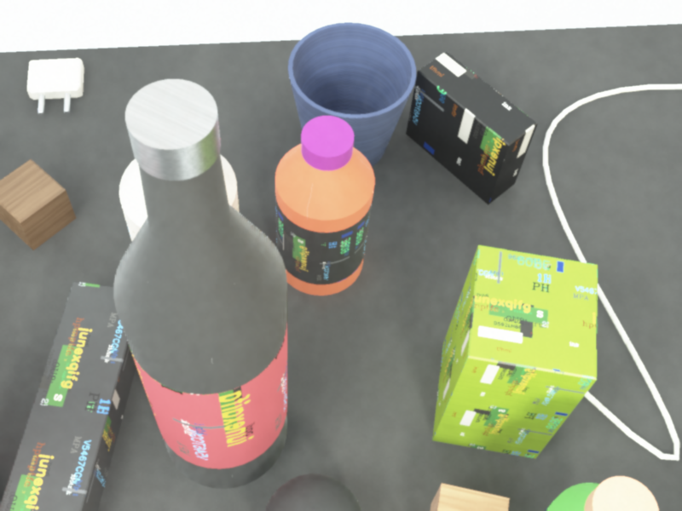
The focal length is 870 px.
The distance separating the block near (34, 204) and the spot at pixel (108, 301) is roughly 91 millimetres.
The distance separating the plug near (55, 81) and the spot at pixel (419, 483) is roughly 402 millimetres.
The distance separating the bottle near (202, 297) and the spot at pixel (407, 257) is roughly 289 millimetres.
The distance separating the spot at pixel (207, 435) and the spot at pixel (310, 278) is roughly 161 millimetres.
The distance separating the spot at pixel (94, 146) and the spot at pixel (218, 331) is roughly 342 millimetres.
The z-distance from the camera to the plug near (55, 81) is 665 millimetres.
